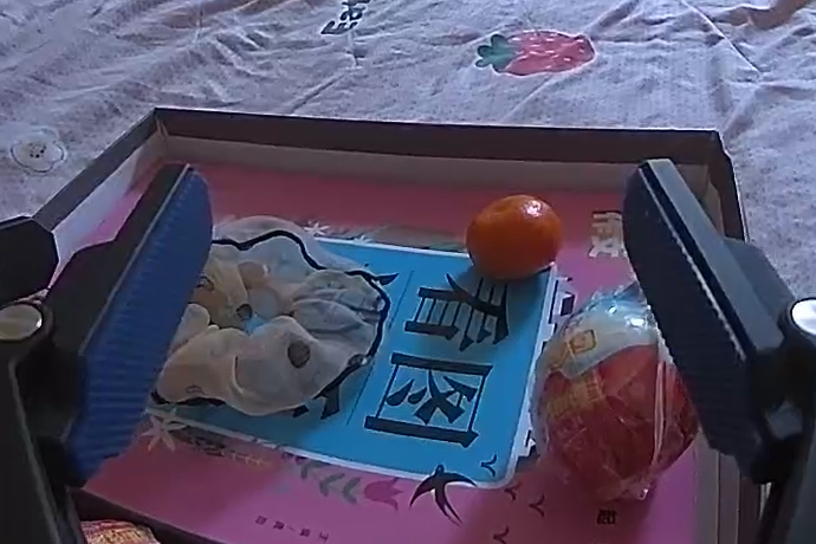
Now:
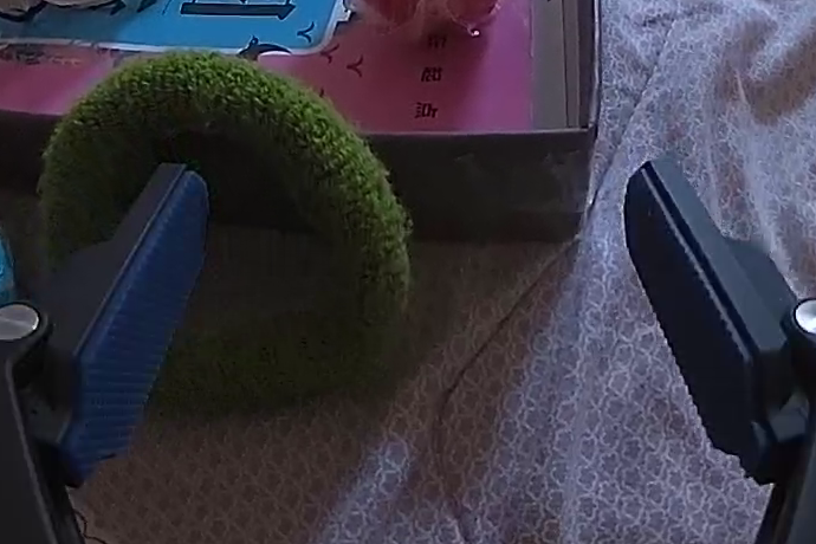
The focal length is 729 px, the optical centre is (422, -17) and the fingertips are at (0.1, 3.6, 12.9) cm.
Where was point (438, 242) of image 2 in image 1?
out of view
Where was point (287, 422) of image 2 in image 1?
out of view
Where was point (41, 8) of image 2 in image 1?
[223, 405]
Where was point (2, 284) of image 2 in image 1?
out of view
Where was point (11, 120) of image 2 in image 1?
out of view
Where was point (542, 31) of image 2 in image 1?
[703, 477]
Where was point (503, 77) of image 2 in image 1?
[668, 517]
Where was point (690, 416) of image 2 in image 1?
out of view
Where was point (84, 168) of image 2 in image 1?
out of view
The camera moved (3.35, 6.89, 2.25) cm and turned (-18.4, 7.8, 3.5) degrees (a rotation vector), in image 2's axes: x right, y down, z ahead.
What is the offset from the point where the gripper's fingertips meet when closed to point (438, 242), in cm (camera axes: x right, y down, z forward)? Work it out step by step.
In image 1: out of view, so can't triangulate
Estimated depth ~ 16.0 cm
Right of the camera ~ 0.4 cm
Down from the camera ~ 5.9 cm
From the fingertips = (right, down, depth) - fingertips = (0.4, 5.9, 16.0) - (0.1, 3.6, 12.9) = (0.3, 2.3, 3.1) cm
Would the fingertips close on that exact spot? no
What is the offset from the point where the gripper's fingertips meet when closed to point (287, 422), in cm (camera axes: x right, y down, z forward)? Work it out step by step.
In image 1: out of view, so can't triangulate
Estimated depth ~ 12.8 cm
Right of the camera ~ -2.8 cm
Down from the camera ~ 9.0 cm
From the fingertips = (right, down, depth) - fingertips = (-2.8, 9.0, 12.8) - (0.1, 3.6, 12.9) = (-2.9, 5.4, -0.1) cm
Would the fingertips close on that exact spot? no
